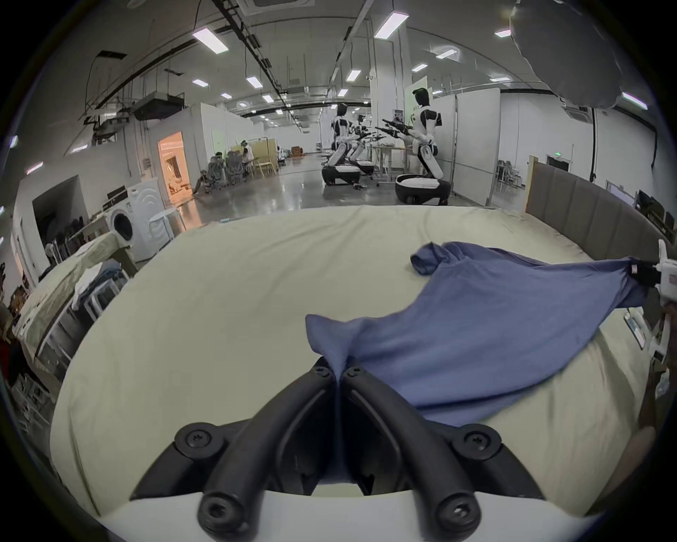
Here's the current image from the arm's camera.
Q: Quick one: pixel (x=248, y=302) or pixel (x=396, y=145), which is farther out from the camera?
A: Pixel (x=396, y=145)
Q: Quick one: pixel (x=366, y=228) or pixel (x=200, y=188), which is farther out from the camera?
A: Pixel (x=200, y=188)
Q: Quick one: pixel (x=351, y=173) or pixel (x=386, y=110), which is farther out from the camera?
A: Pixel (x=386, y=110)
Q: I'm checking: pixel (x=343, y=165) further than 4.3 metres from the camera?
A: No
